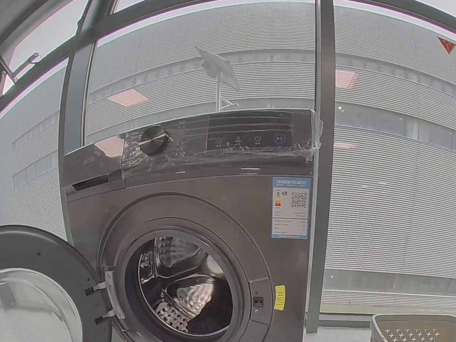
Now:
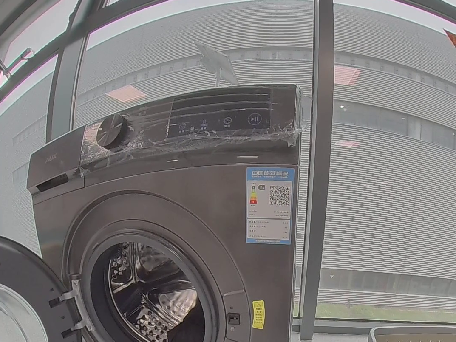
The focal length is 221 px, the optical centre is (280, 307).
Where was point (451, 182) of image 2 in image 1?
[445, 184]
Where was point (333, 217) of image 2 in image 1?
[335, 217]
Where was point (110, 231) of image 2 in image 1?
[148, 227]
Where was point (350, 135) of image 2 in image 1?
[348, 136]
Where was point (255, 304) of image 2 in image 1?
[277, 288]
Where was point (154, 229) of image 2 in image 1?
[191, 225]
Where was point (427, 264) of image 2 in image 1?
[424, 261]
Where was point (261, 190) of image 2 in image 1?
[284, 195]
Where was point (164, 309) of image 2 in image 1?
[181, 303]
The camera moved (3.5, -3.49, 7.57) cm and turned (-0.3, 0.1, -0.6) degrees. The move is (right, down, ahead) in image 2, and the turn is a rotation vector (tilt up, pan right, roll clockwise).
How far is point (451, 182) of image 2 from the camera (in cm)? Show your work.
In image 1: (445, 184)
Lens distortion: too large to triangulate
Estimated depth ≈ 90.6 cm
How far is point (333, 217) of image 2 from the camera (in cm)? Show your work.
In image 1: (335, 217)
Lens distortion: too large to triangulate
Estimated depth ≈ 103.9 cm
